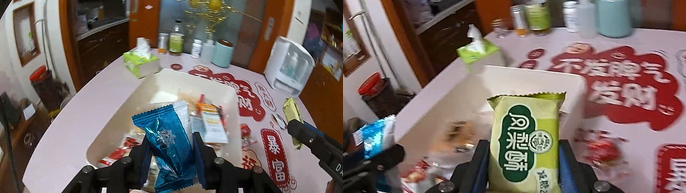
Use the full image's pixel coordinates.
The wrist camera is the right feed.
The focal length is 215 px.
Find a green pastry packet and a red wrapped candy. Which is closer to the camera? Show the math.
Green pastry packet: at (526, 149), depth ≈ 10.4 cm
Red wrapped candy: at (603, 151), depth ≈ 25.4 cm
Depths: 10.4 < 25.4
Closer: green pastry packet
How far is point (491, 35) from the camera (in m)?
0.759
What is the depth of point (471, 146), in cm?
26.2
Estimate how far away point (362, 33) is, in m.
1.115
